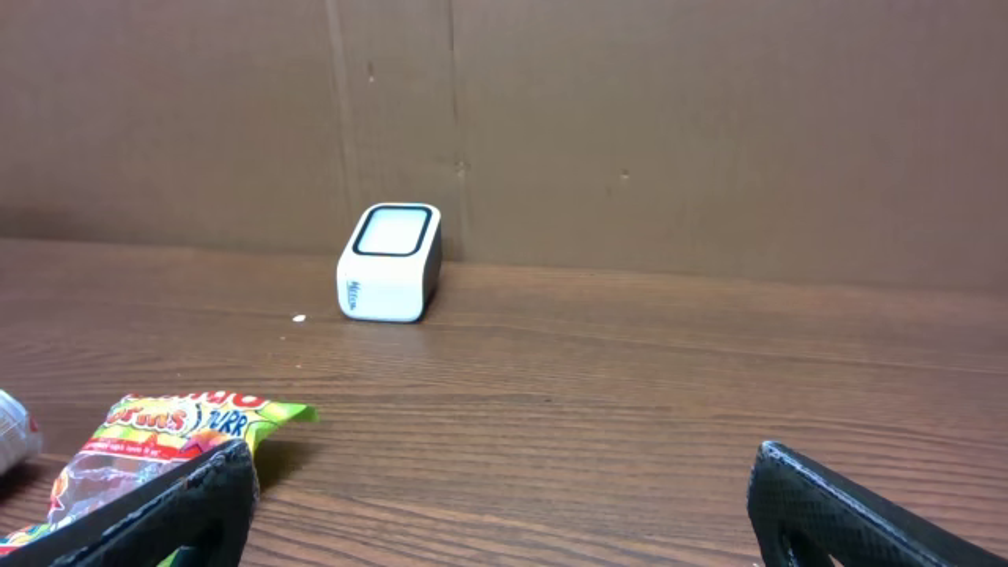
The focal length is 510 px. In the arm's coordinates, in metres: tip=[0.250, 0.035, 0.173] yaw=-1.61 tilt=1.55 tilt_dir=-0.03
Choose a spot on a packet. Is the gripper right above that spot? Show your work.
Packet: pixel (159, 432)
Spot straight below the gripper: below the picture
Offset right in the picture: about -0.212 m
Offset up in the picture: about 0.166 m
Picture right, in the arm's axes = (cos(yaw), sin(yaw)) = (cos(-1.61), sin(-1.61)) = (-0.039, -0.999)
Picture up, in the arm's axes = (-sin(yaw), cos(yaw)) = (0.999, -0.039)
Move = offset right * picture right + offset up * picture up = -0.212 * (-0.039, -0.999) + 0.166 * (0.999, -0.039) = (0.174, 0.205) m
New position = tip + move = (0.250, 0.035) + (0.174, 0.205) = (0.424, 0.240) m
Distance to move = sqrt(0.174^2 + 0.205^2) = 0.269 m
Lined up (within 0.02 m)? 0.269 >= 0.02, so no
